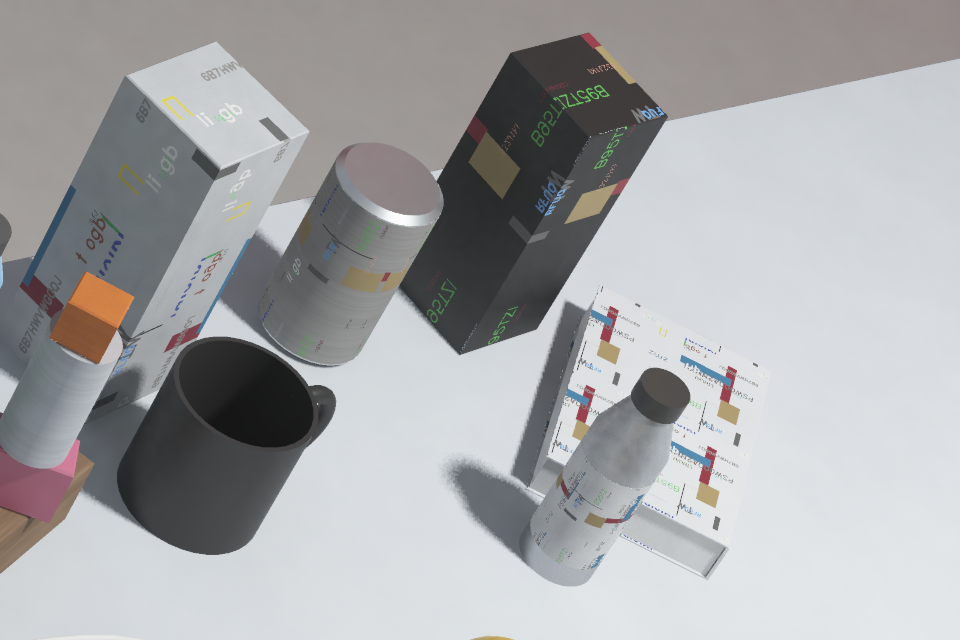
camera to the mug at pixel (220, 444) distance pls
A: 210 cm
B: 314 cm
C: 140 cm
A
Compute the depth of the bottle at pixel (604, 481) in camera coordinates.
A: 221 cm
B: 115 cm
A
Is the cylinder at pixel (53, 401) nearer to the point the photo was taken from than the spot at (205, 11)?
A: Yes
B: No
A
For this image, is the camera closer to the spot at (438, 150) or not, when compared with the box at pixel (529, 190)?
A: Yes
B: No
B
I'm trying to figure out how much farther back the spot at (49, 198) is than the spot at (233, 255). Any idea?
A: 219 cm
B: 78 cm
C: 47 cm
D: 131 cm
D
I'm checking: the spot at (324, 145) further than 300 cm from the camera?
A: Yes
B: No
A
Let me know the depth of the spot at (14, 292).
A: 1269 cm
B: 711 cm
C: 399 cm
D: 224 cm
D
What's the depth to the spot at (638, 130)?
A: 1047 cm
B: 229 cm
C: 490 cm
B
